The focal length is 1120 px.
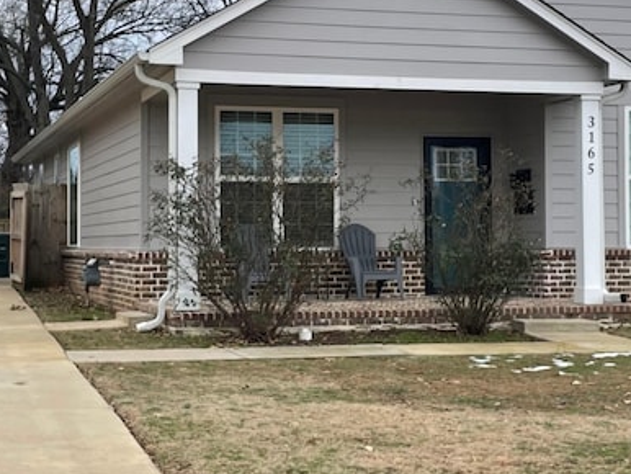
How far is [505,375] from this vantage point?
9027mm

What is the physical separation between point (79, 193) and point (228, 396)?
36.8 ft

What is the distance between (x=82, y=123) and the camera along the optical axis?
17631 millimetres

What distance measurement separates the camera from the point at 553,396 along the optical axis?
7923 millimetres

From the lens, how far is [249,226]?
10.9m

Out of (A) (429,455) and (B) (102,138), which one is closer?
(A) (429,455)

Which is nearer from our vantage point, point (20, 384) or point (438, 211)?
point (20, 384)

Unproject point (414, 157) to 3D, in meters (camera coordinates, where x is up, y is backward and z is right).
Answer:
(1.03, -14.53, 1.29)

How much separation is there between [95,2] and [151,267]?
71.1 ft

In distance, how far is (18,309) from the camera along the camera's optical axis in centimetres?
1510

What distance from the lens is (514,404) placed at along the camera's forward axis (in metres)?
7.56

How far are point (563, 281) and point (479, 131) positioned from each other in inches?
90.5

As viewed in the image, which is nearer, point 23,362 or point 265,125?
point 23,362

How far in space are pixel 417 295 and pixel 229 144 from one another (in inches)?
122

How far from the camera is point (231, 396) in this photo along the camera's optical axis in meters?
7.77

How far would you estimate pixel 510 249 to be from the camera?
36.9 ft

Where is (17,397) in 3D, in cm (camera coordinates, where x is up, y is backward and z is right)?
(-111, -770, -206)

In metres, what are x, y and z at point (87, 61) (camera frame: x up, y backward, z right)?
(5.22, -32.98, -6.78)

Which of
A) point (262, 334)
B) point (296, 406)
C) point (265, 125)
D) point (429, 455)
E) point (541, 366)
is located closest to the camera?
point (429, 455)

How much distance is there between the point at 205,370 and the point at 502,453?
3.77 m

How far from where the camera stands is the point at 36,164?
2844 cm

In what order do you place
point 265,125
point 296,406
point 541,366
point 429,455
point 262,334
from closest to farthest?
point 429,455 → point 296,406 → point 541,366 → point 262,334 → point 265,125

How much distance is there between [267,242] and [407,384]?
9.41 feet
